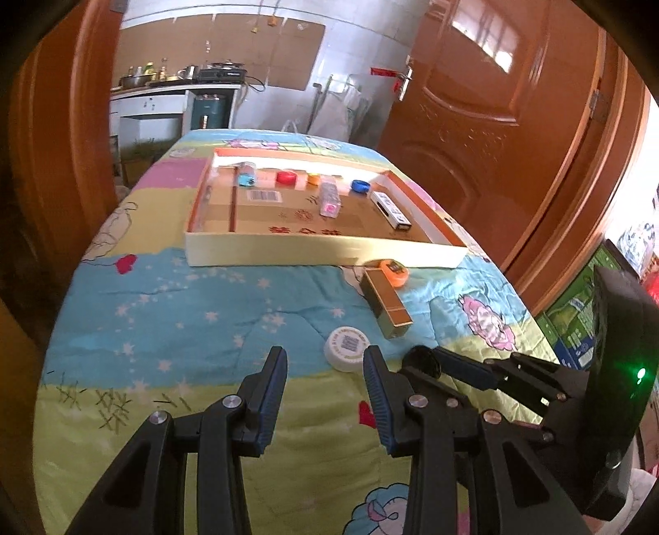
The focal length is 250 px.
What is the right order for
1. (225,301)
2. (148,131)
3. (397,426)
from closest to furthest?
(397,426)
(225,301)
(148,131)

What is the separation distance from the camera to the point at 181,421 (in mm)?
68

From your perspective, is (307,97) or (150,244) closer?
(150,244)

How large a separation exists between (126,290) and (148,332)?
0.153 feet

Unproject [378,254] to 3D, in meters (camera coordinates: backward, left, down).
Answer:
(-0.236, -0.049, -0.031)

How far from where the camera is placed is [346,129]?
4.271 feet

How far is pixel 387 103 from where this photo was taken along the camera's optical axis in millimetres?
1308

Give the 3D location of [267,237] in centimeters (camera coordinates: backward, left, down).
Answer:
(-18.7, 4.5, -3.8)

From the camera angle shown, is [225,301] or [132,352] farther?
[225,301]

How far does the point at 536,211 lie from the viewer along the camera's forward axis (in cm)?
44.3

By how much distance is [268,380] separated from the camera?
9.1 centimetres

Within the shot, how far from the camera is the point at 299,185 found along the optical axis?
32.8cm

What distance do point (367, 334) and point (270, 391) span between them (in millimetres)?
112

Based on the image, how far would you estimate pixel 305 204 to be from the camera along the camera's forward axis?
0.28 metres

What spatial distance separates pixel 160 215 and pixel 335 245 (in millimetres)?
188

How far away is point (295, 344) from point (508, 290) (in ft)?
1.08

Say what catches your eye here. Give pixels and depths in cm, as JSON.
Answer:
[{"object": "orange cap", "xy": [394, 272], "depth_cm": 23.0}, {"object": "shallow cardboard tray", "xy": [264, 250], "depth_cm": 19.6}, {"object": "black cap", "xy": [422, 362], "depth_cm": 16.6}, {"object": "gold box", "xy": [385, 303], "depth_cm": 19.2}, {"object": "white cap", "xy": [347, 348], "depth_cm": 16.1}]

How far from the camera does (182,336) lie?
5.62 inches
